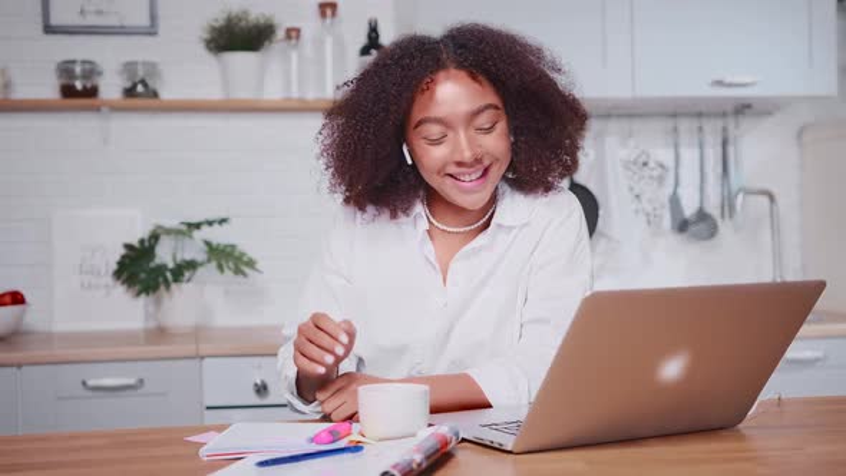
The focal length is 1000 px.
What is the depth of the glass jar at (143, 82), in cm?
329.9
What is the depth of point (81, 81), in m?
3.277
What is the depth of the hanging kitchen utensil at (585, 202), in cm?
347.7
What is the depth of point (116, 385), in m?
2.809
